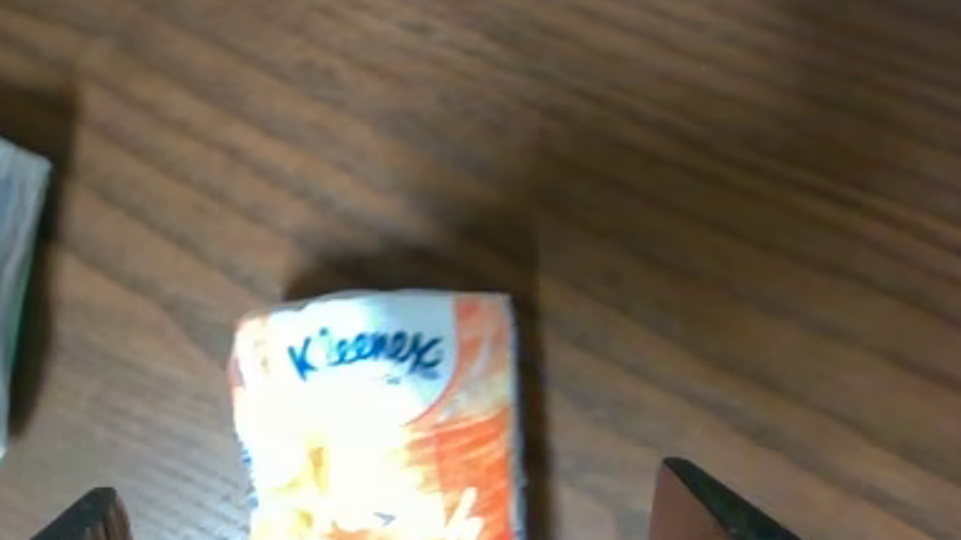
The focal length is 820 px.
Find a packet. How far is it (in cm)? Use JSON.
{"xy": [375, 372], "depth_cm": 15.0}
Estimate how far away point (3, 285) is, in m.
0.183
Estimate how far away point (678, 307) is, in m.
0.174
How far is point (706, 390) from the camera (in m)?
0.172
